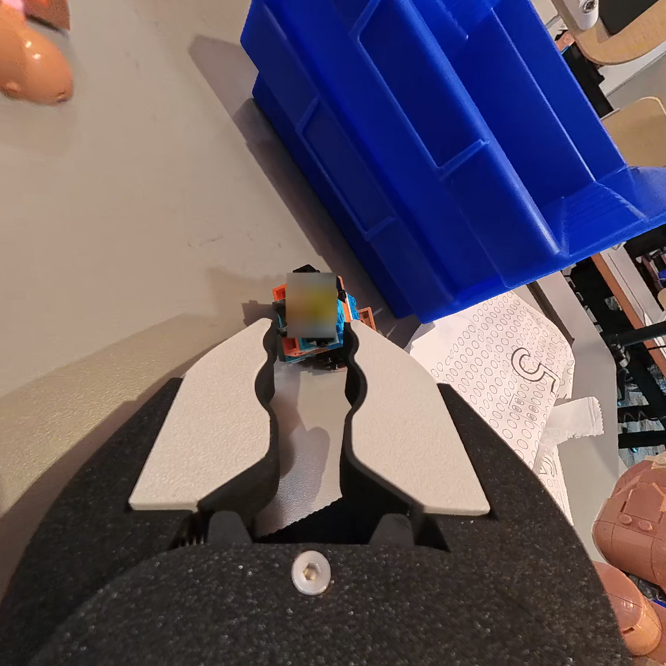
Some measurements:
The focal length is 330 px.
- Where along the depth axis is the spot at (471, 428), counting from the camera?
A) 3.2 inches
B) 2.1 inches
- A
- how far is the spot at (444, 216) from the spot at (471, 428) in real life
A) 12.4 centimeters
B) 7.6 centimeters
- A
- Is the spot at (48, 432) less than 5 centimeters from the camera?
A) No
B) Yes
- A
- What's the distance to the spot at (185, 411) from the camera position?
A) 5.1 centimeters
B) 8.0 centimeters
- B
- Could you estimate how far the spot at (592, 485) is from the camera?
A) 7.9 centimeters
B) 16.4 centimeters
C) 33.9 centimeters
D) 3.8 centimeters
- C
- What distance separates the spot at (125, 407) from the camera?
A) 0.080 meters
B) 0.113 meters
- B
